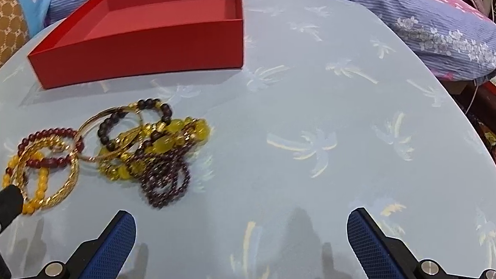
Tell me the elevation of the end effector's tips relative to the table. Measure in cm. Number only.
2.1
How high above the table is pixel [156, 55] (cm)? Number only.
2.3
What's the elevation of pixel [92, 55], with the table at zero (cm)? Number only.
3.4
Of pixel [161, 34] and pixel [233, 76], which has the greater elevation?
pixel [161, 34]
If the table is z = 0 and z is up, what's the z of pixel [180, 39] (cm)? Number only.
3.7
